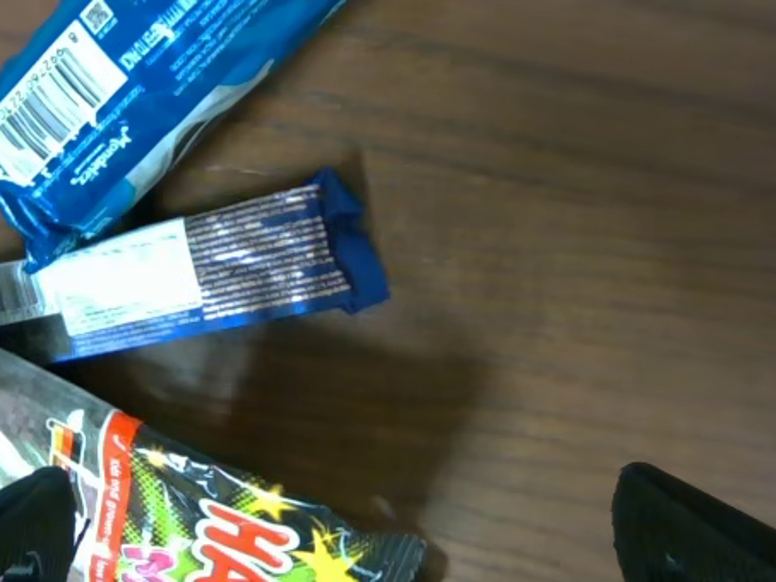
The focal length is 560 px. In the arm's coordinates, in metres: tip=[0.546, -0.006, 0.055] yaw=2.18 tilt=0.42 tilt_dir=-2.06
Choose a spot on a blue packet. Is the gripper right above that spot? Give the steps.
Blue packet: pixel (132, 69)
Going straight down, the gripper lands at: (380, 416)
Gap right in the image ≈ -0.050 m
Gap up in the image ≈ 0.084 m
Image right, in the arm's axes = (cos(yaw), sin(yaw)) = (cos(2.18), sin(2.18)) = (-0.572, 0.820)
Image up, in the arm's axes = (-sin(yaw), cos(yaw)) = (-0.820, -0.572)
Move = gap right · image right + gap up · image up = -0.050 · (-0.572, 0.820) + 0.084 · (-0.820, -0.572) = (-0.040, -0.089) m
Target = tip + move = (0.546, -0.006) + (-0.040, -0.089) = (0.506, -0.095) m
Length of the move = √((-0.040)² + (-0.089)²) = 0.098 m
Lined up (within 0.02 m)? 0.098 ≥ 0.02, so no
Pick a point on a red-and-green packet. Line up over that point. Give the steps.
Red-and-green packet: pixel (206, 546)
Going straight down, the gripper lands at: (380, 416)
Gap right in the image ≈ -0.036 m
Gap up in the image ≈ -0.024 m
Image right, in the arm's axes = (cos(yaw), sin(yaw)) = (cos(2.18), sin(2.18)) = (-0.572, 0.820)
Image up, in the arm's axes = (-sin(yaw), cos(yaw)) = (-0.820, -0.572)
Move = gap right · image right + gap up · image up = -0.036 · (-0.572, 0.820) + (-0.024) · (-0.820, -0.572) = (0.040, -0.016) m
Target = tip + move = (0.546, -0.006) + (0.040, -0.016) = (0.586, -0.022) m
Length of the move = √(0.040² + (-0.016)²) = 0.043 m
Lined up already (within 0.02 m)? 0.043 ≥ 0.02, so no
